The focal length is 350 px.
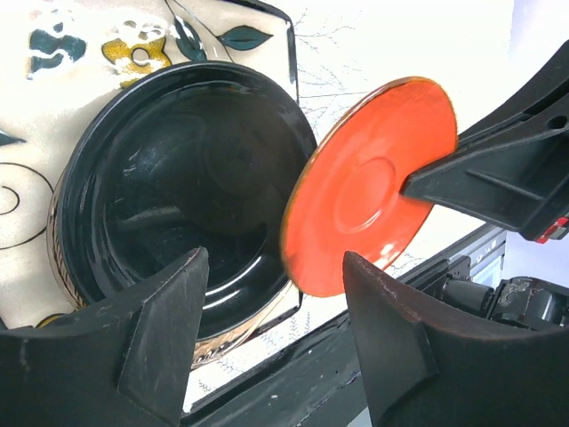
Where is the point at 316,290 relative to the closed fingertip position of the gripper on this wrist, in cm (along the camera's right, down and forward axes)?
(2.1, 2.0, 3.0)

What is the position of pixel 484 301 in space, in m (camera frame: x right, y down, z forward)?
(0.264, 0.108, 0.441)

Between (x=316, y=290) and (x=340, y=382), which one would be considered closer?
(x=316, y=290)

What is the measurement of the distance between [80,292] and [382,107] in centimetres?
14.9

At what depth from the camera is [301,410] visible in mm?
320

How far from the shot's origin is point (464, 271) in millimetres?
548

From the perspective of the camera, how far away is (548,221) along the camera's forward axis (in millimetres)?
193

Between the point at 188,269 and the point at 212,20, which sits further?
the point at 212,20

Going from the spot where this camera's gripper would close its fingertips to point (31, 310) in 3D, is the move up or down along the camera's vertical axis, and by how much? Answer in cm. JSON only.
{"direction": "down", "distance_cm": 2.5}

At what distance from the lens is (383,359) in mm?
95

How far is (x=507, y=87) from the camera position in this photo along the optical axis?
0.585 meters

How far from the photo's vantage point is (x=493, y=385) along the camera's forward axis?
0.052 metres

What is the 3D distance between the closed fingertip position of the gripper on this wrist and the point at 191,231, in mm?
64

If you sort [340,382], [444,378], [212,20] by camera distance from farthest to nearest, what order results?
[340,382] → [212,20] → [444,378]

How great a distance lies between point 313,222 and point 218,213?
6.6cm

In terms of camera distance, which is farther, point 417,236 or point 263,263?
point 417,236

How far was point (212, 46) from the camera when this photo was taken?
7.75 inches

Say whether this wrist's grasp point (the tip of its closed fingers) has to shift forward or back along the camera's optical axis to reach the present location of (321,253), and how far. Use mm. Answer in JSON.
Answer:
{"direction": "forward", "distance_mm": 22}

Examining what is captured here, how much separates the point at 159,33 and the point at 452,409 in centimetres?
19.3

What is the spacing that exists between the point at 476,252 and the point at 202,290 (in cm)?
58.2

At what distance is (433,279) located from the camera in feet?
1.564

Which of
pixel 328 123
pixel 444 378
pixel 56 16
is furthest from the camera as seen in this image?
pixel 328 123

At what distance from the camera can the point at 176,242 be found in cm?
18.7

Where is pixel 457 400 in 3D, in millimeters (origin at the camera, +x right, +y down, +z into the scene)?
(32, 32, 61)

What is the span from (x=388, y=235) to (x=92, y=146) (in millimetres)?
158

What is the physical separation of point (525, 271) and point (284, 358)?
0.609 meters

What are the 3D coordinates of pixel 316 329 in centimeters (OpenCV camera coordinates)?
(3.6, 10.4, 32.1)
